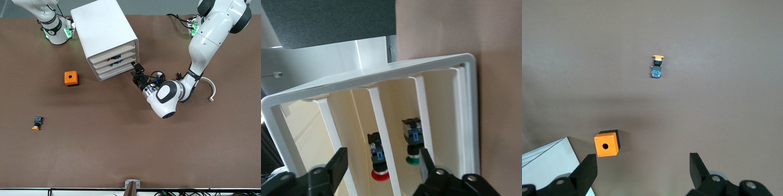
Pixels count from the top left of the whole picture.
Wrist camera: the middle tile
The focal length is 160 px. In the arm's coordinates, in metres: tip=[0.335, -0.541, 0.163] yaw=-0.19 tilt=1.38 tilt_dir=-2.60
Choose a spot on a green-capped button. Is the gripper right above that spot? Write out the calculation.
Green-capped button: at (412, 143)
Where the gripper would land: (517, 122)
Error right in the image: about -0.053 m
Error up in the image: about -0.089 m
Image right, in the arm's axes = (cos(yaw), sin(yaw)) = (cos(-0.19), sin(-0.19)) = (0.982, -0.189)
Image up, in the arm's axes = (-sin(yaw), cos(yaw)) = (0.189, 0.982)
Move = error right * image right + error up * image up = -0.053 * (0.982, -0.189) + (-0.089) * (0.189, 0.982) = (-0.069, -0.077) m
Target = tip + move = (0.335, -0.541) + (-0.069, -0.077) = (0.266, -0.618) m
Length of the move = sqrt((-0.069)^2 + (-0.077)^2) = 0.103 m
Lined up (within 0.02 m)? 0.103 >= 0.02, so no
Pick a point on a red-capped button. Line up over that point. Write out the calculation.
Red-capped button: at (379, 157)
Where the gripper would land: (517, 122)
Error right in the image: about -0.049 m
Error up in the image: about -0.103 m
Image right, in the arm's axes = (cos(yaw), sin(yaw)) = (cos(-0.19), sin(-0.19)) = (0.982, -0.189)
Image up, in the arm's axes = (-sin(yaw), cos(yaw)) = (0.189, 0.982)
Move = error right * image right + error up * image up = -0.049 * (0.982, -0.189) + (-0.103) * (0.189, 0.982) = (-0.068, -0.092) m
Target = tip + move = (0.335, -0.541) + (-0.068, -0.092) = (0.267, -0.633) m
Length of the move = sqrt((-0.068)^2 + (-0.092)^2) = 0.114 m
Lined up to begin with (within 0.02 m)? 0.114 >= 0.02, so no
